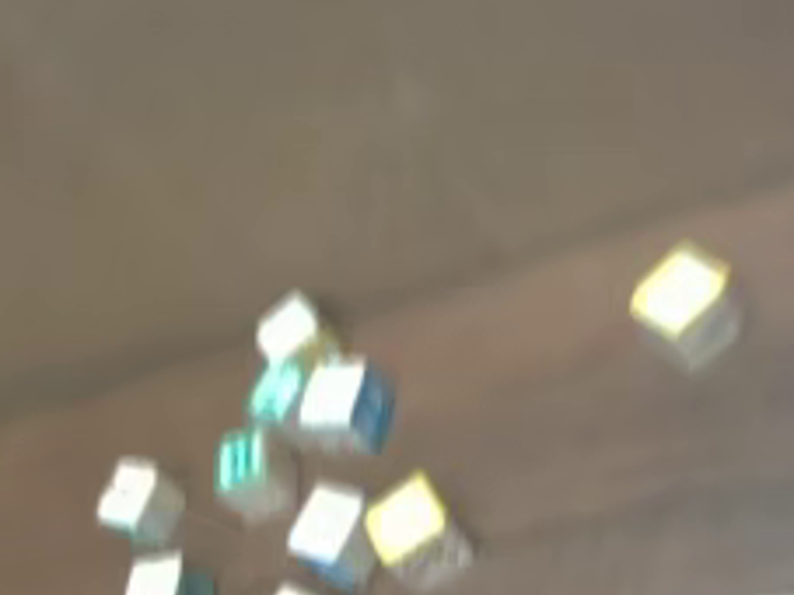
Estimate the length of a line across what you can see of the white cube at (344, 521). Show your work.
Real size ≈ 4.0 cm
Endpoints: (319, 573), (360, 491)
Apparent size = √((360 − 319)² + (573 − 491)²) = 92 px
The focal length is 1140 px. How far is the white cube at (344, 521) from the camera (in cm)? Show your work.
Depth = focal length × real size ÷ apparent size = 1140 × 4.0 ÷ 92 = 49.6 cm
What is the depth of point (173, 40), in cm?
49.8
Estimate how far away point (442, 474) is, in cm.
52.4
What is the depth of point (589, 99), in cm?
49.0
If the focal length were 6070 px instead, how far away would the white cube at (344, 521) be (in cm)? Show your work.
Depth = focal length × real size ÷ apparent size = 6070 × 4.0 ÷ 92 = 263.9 cm
